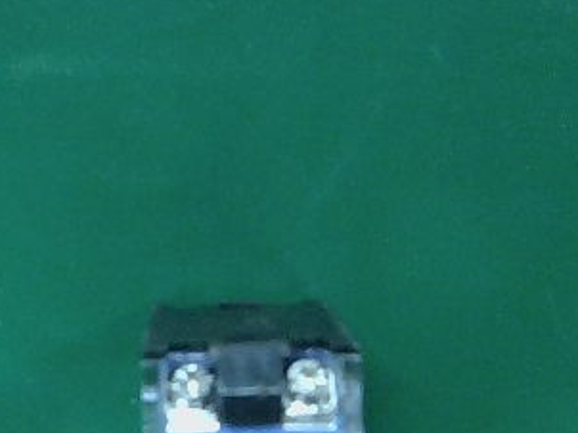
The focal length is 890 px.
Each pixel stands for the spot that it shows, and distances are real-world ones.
The direct distance between the spot at (211,426) and the spot at (494,79) works out to 7 centimetres.
The direct distance between the spot at (12,16) and the spot at (437,393) works out to 9 centimetres.
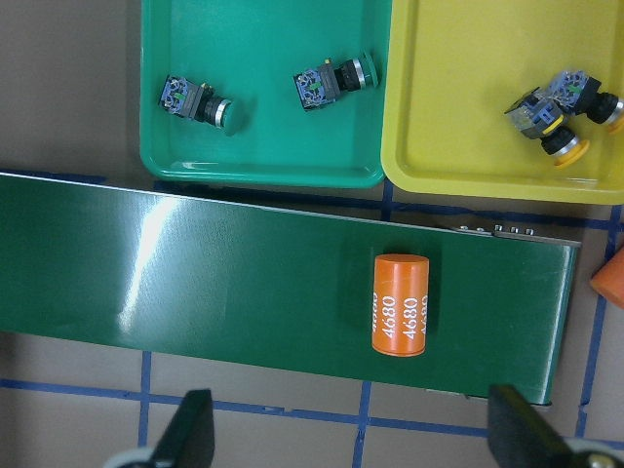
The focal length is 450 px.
The direct distance between the yellow buttons at (541,121) and the green buttons at (196,97) works out to 33 centimetres.
The direct distance between the spot at (391,304) and the spot at (198,428) works out to 28 centimetres.
